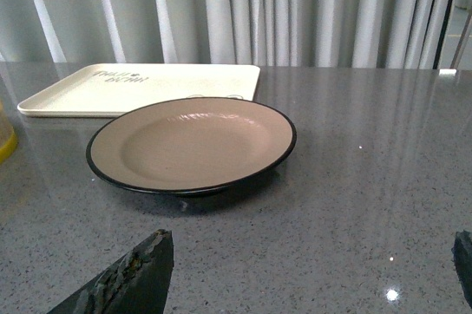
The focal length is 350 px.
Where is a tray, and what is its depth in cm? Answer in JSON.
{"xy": [102, 89], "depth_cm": 64.5}
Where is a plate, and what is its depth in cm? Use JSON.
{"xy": [192, 146], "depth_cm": 41.8}
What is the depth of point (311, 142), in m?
0.472
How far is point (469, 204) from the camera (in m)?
0.356
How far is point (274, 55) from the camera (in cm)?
79.2
